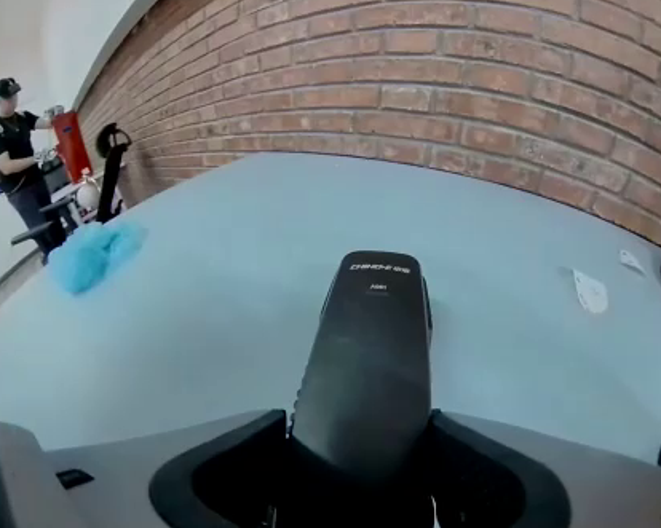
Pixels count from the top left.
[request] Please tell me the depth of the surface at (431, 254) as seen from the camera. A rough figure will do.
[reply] Approximately 241mm.
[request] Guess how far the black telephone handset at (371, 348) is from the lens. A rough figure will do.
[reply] Roughly 106mm.
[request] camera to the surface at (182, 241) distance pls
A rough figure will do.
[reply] About 311mm from the camera.
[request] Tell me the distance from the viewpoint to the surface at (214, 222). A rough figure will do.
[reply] 346mm, roughly.
